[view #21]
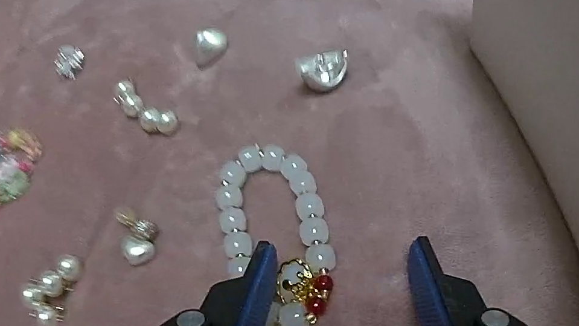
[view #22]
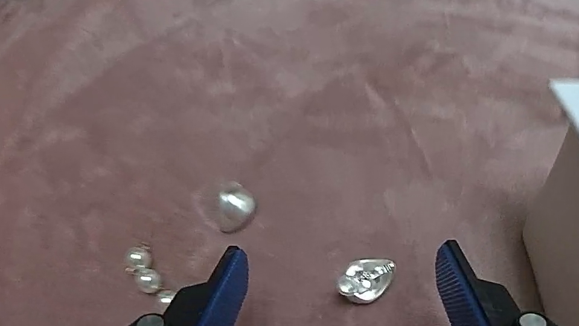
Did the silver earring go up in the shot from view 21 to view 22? no
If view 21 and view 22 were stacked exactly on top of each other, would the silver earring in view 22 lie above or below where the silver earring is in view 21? below
